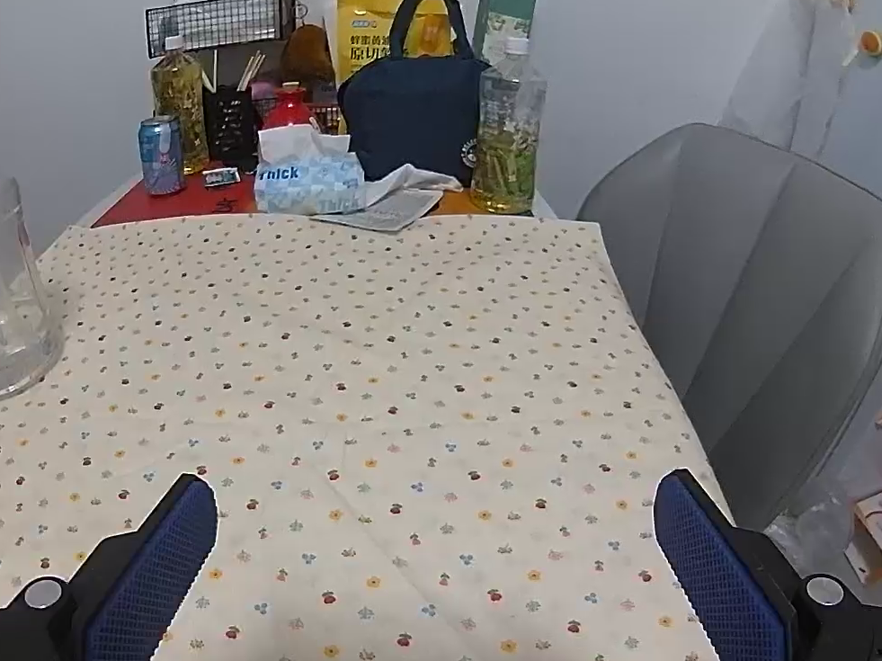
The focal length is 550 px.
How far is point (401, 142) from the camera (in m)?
0.748
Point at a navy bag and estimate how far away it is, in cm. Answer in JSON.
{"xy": [405, 110], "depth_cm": 72.9}
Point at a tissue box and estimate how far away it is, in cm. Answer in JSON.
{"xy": [305, 183], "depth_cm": 65.2}
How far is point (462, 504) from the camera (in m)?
0.326
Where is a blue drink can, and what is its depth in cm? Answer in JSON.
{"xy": [160, 143], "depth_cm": 70.1}
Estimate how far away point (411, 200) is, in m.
0.728
